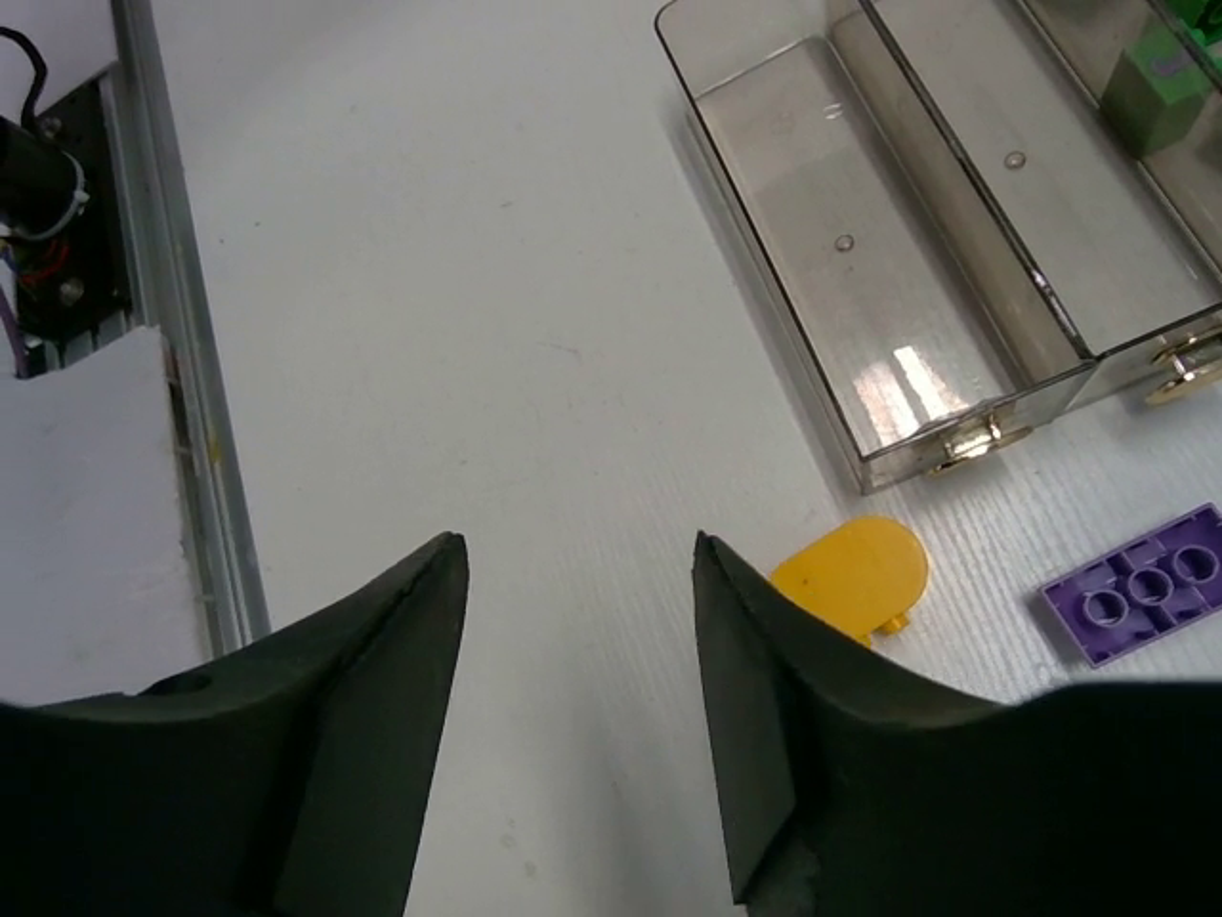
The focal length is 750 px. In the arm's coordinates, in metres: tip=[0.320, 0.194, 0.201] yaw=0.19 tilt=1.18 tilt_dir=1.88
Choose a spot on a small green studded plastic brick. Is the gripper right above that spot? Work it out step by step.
Small green studded plastic brick: pixel (1156, 94)
Going straight down, the gripper lands at: (724, 623)
Error right in the picture: about 0.179 m
Error up in the picture: about 0.191 m
Picture right, in the arm's axes = (cos(yaw), sin(yaw)) = (cos(0.19), sin(0.19)) = (0.982, 0.189)
Picture up, in the arm's axes = (-sin(yaw), cos(yaw)) = (-0.189, 0.982)
Move = error right * picture right + error up * picture up = 0.179 * (0.982, 0.189) + 0.191 * (-0.189, 0.982) = (0.140, 0.221) m
New position = tip + move = (0.320, 0.194) + (0.140, 0.221) = (0.460, 0.415) m
Distance to move = sqrt(0.140^2 + 0.221^2) = 0.262 m
Lined up (within 0.02 m)? 0.262 >= 0.02, so no
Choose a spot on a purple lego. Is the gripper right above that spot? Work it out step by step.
Purple lego: pixel (1156, 583)
Going straight down, the gripper lands at: (724, 623)
Error right in the picture: about 0.155 m
Error up in the picture: about 0.009 m
Picture right, in the arm's axes = (cos(yaw), sin(yaw)) = (cos(0.19), sin(0.19)) = (0.982, 0.189)
Picture up, in the arm's axes = (-sin(yaw), cos(yaw)) = (-0.189, 0.982)
Move = error right * picture right + error up * picture up = 0.155 * (0.982, 0.189) + 0.009 * (-0.189, 0.982) = (0.151, 0.038) m
New position = tip + move = (0.320, 0.194) + (0.151, 0.038) = (0.471, 0.232) m
Distance to move = sqrt(0.151^2 + 0.038^2) = 0.156 m
Lined up (within 0.02 m)? 0.156 >= 0.02, so no
